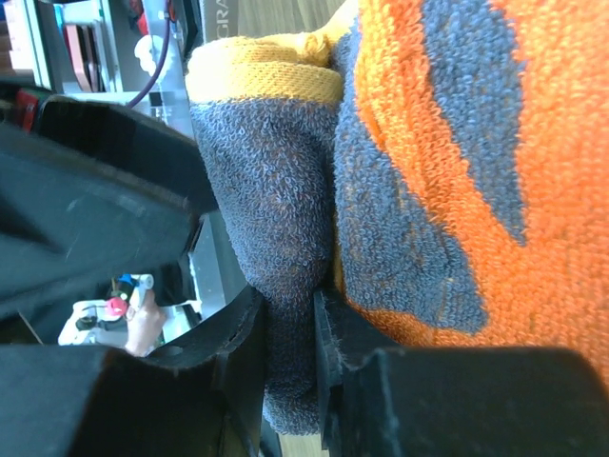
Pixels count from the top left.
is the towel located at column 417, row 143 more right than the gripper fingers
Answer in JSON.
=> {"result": true}
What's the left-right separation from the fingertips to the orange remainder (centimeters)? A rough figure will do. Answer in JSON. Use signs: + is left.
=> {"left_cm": -5}
